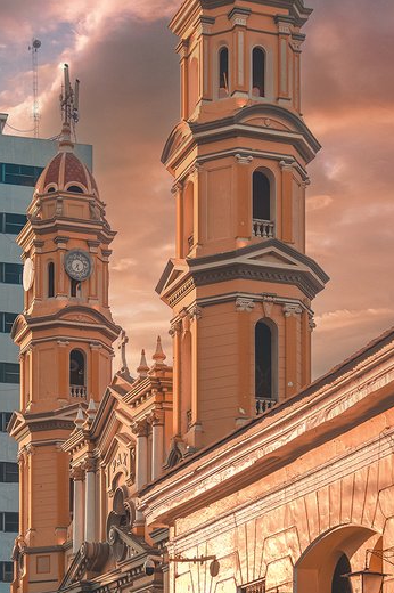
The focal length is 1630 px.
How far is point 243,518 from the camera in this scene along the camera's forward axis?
2393 cm

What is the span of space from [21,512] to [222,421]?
18.5m

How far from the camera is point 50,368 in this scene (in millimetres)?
55036

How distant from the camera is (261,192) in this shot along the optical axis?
133 feet

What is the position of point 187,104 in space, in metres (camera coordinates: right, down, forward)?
(-0.25, -4.87, 41.73)

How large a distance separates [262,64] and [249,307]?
20.9 ft

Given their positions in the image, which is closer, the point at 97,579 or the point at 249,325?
the point at 249,325

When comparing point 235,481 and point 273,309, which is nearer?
point 235,481

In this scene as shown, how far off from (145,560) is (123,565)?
1.75 m

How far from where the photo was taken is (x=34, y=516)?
54.9 m

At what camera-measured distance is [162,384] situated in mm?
43828

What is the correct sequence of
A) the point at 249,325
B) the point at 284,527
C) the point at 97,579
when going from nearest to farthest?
1. the point at 284,527
2. the point at 249,325
3. the point at 97,579

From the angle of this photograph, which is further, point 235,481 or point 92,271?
point 92,271

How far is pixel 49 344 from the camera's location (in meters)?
55.0

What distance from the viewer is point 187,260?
39413 millimetres

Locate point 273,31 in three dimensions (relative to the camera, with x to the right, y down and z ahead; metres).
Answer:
(1.89, -6.55, 40.93)

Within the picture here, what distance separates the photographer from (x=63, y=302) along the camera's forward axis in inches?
2163

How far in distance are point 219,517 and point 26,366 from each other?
105 ft

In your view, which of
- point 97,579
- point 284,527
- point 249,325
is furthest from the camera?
point 97,579

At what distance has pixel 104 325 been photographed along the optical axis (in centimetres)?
5533

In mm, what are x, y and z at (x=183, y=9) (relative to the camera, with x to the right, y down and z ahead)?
(-341, -7203, 41459)

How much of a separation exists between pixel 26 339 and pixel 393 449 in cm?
3800

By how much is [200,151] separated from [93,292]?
17.2 m
